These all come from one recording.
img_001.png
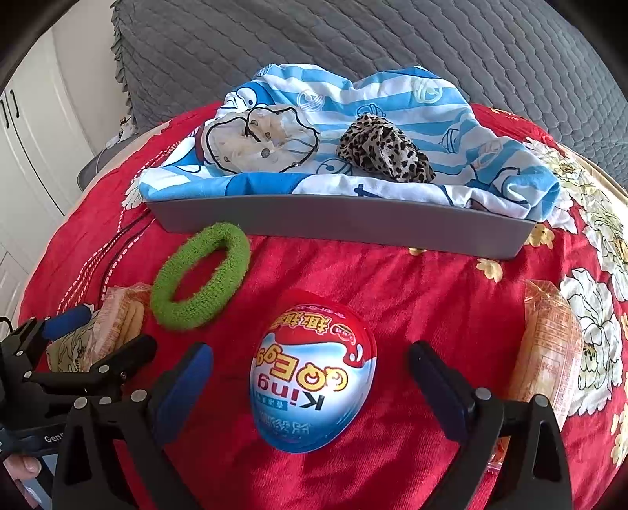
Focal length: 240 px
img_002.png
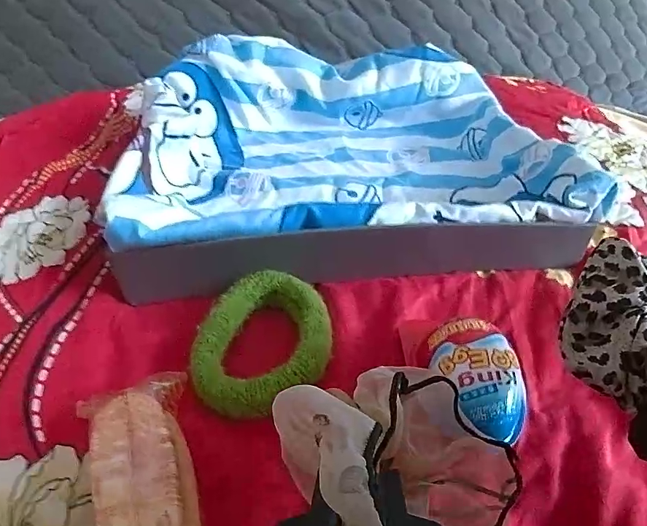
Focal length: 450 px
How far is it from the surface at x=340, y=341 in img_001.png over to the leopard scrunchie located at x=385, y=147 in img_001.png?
roughly 137 millimetres

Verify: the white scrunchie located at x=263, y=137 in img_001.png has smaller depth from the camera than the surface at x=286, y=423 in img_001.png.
no

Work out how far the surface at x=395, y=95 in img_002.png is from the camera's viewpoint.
roughly 392 millimetres

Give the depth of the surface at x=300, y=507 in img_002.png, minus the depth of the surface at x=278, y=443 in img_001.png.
83 millimetres

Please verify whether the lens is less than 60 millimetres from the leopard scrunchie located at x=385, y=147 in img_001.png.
no

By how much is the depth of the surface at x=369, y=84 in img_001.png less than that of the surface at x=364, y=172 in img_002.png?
134 millimetres

